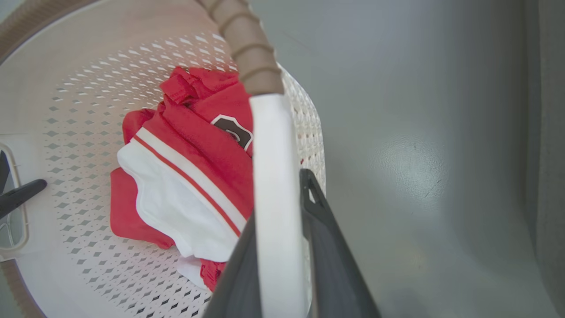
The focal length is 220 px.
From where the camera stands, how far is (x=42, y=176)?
18.7cm
